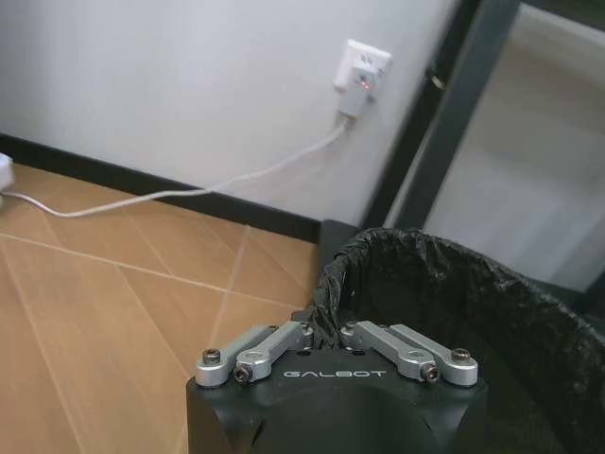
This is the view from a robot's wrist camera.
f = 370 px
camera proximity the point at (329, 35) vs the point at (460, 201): the point at (329, 35)
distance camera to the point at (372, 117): 29 inches
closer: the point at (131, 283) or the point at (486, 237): the point at (131, 283)
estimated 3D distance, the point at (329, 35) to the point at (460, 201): 18 inches
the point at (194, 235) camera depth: 31 inches
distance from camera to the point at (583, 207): 32 inches
